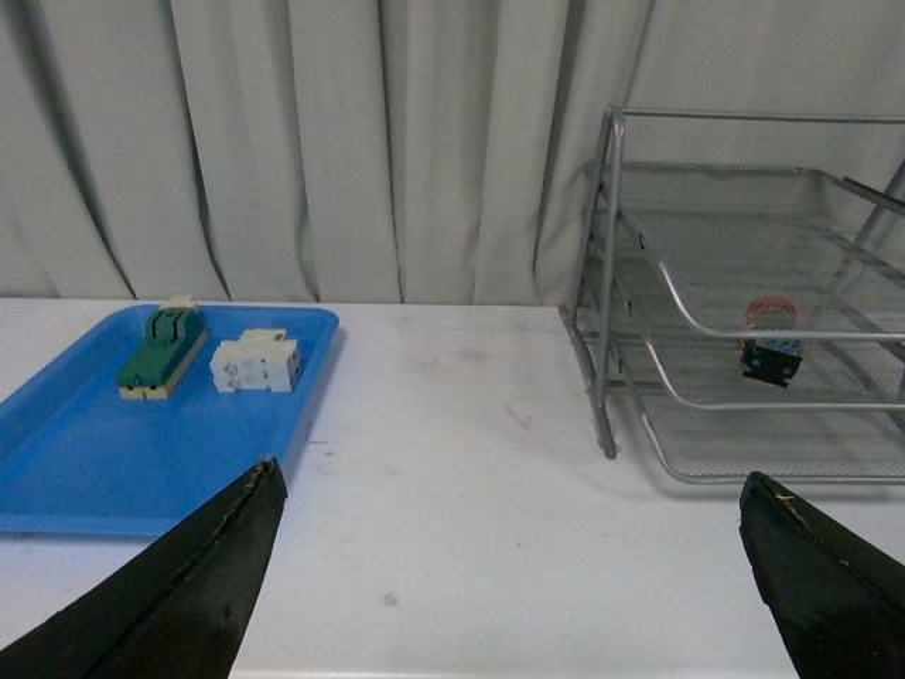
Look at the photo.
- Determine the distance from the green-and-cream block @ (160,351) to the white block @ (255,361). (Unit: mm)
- 111 millimetres
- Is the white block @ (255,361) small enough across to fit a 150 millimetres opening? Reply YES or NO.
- YES
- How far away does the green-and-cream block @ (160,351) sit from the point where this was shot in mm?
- 585 millimetres
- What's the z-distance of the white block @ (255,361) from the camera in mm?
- 560 millimetres
